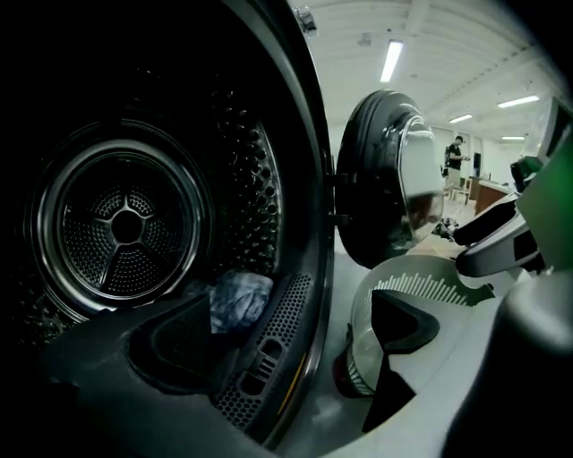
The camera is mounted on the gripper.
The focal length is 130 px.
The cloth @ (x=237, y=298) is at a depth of 22 cm.
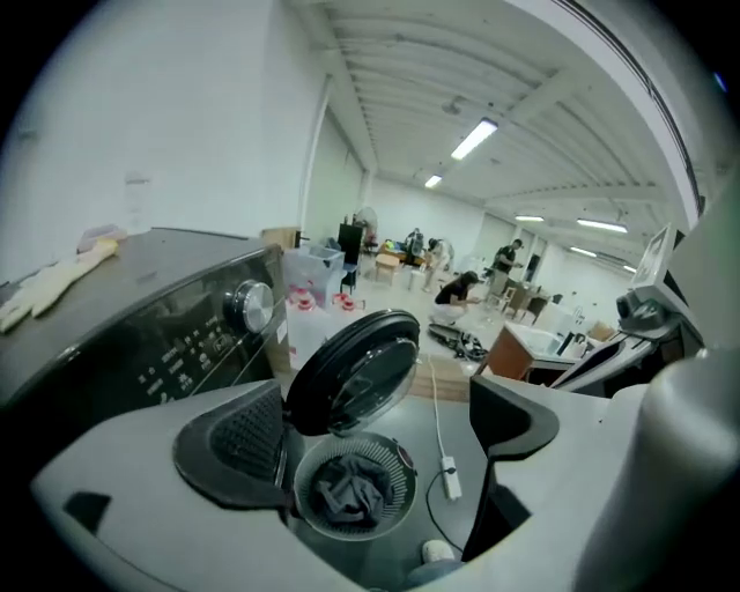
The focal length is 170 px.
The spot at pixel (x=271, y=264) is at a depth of 24 cm.
